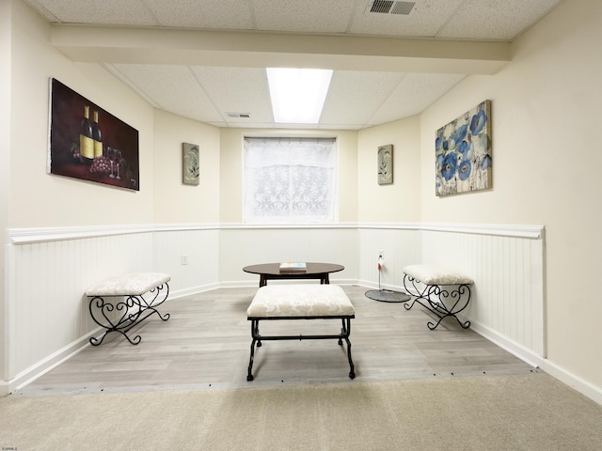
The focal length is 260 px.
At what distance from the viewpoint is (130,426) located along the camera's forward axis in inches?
52.5

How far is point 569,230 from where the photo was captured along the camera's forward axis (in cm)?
164

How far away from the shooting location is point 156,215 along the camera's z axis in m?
3.34

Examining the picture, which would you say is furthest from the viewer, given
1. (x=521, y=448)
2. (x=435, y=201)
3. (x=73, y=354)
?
(x=435, y=201)

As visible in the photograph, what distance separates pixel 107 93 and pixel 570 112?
3.66m

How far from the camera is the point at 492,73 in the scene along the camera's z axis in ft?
7.35

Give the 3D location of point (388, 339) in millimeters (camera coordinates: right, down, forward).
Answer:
(768, 998, 2266)

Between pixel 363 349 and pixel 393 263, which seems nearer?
pixel 363 349

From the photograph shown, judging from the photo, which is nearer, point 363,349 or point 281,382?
point 281,382

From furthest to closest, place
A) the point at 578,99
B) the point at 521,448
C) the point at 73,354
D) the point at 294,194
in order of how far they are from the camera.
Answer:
the point at 294,194 → the point at 73,354 → the point at 578,99 → the point at 521,448

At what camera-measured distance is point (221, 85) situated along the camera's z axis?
2680 mm

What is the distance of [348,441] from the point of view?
1232 millimetres

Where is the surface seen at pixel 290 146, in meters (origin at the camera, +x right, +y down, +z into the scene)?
(-0.17, -1.27, 4.15)

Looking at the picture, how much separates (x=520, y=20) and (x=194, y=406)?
331 cm

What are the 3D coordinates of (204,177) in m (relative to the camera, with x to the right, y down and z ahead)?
(-1.42, -0.71, 3.81)

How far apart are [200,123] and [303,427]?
3.79m

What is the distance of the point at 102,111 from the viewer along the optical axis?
2361 millimetres

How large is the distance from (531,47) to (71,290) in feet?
12.9

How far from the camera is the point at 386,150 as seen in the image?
3771 mm

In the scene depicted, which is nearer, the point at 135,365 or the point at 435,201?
the point at 135,365

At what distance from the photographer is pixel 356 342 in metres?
2.22

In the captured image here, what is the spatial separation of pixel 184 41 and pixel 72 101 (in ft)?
3.27

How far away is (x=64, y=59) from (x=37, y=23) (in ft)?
0.80
